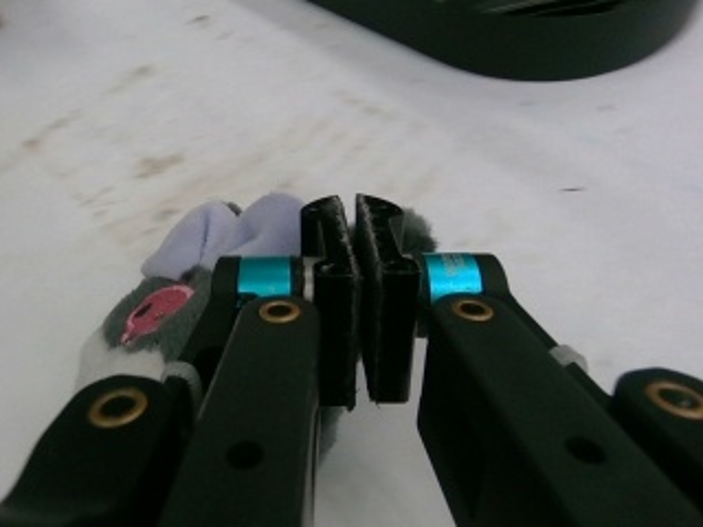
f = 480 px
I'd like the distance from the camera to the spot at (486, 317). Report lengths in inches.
3.0 in
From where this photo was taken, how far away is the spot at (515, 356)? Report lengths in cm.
6.8 cm
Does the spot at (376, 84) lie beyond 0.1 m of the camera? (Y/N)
Y
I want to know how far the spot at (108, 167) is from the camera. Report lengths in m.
0.210 m
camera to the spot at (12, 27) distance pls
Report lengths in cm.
29.1 cm
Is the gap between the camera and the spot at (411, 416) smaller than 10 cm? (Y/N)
N
